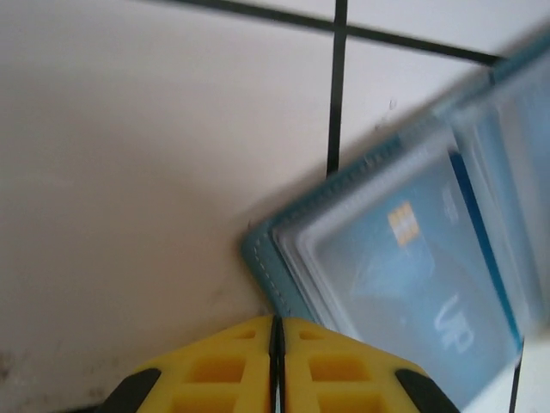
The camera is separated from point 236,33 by 3.3 inches.
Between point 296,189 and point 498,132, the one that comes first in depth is point 296,189.
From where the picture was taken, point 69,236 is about 3.0 inches away.
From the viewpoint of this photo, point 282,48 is 3.5 inches away.
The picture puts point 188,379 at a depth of 2.5 inches.
